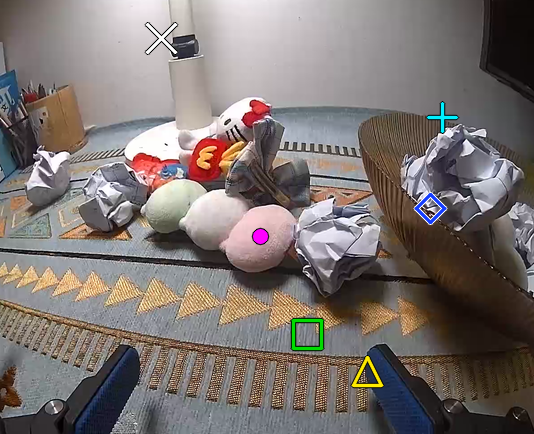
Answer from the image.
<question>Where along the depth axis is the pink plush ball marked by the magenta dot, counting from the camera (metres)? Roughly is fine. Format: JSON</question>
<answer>{"value_m": 0.17}</answer>
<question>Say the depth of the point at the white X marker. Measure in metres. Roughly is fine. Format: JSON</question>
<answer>{"value_m": 0.34}</answer>
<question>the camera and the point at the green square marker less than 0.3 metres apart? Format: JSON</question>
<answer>{"value": true}</answer>
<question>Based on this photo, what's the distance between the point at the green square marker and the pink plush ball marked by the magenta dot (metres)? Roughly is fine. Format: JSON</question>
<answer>{"value_m": 0.06}</answer>
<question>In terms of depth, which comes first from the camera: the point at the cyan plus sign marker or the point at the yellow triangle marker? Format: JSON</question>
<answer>{"value": "point at the yellow triangle marker"}</answer>
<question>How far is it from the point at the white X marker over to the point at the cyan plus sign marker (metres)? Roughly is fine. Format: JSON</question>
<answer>{"value_m": 0.45}</answer>
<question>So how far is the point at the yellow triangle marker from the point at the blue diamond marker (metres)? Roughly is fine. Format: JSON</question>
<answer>{"value_m": 0.09}</answer>
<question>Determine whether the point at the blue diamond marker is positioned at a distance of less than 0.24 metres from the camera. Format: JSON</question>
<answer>{"value": true}</answer>
